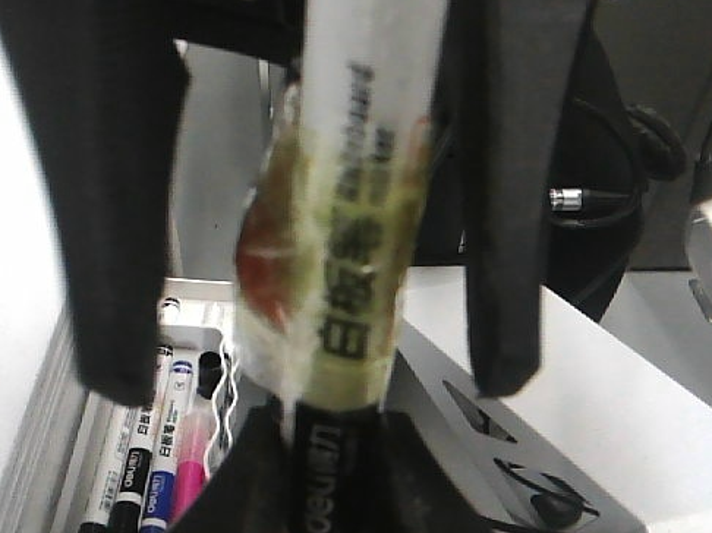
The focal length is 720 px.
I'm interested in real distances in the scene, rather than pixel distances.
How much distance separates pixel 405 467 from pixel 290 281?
0.092ft

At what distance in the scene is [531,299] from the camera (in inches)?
3.94

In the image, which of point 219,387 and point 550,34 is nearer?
point 550,34

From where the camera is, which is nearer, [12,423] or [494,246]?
[494,246]

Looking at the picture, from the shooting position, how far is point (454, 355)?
44.8cm

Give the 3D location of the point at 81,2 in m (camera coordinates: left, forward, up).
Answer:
(0.029, 0.077, 0.028)

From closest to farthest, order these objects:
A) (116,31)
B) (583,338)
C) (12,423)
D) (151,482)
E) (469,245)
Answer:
(116,31) → (469,245) → (12,423) → (151,482) → (583,338)

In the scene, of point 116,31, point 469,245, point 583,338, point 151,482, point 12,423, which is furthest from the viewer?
point 583,338

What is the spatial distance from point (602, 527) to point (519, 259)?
1.381 ft

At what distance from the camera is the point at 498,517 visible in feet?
1.763

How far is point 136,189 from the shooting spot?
0.088 m

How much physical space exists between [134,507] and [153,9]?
0.360 m

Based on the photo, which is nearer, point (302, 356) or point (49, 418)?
point (302, 356)

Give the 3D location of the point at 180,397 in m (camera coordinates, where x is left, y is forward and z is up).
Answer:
(0.111, 0.454, -0.083)

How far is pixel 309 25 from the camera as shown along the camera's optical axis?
7.9 centimetres

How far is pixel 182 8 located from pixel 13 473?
17.7 cm

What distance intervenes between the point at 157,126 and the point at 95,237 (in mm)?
18

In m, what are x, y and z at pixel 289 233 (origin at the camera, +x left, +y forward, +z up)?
(0.008, 0.090, 0.004)

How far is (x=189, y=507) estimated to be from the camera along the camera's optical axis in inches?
3.26

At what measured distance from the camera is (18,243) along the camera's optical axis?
289 mm

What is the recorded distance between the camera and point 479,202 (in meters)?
0.096

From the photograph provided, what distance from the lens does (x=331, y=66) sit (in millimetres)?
79
